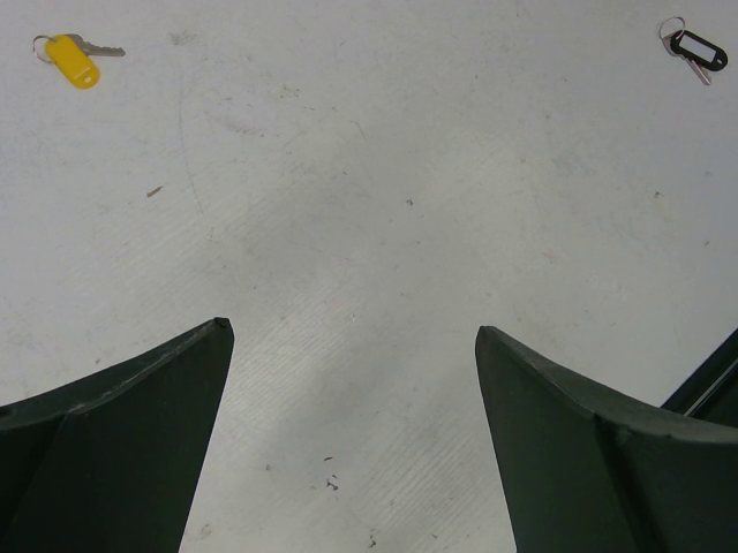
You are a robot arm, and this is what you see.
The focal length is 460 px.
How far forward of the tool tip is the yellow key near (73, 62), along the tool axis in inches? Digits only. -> 10
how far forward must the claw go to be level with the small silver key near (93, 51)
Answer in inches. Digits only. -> 11
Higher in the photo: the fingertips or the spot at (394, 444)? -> The fingertips
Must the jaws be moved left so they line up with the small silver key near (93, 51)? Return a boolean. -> True
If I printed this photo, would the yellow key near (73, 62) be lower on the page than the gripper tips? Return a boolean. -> False
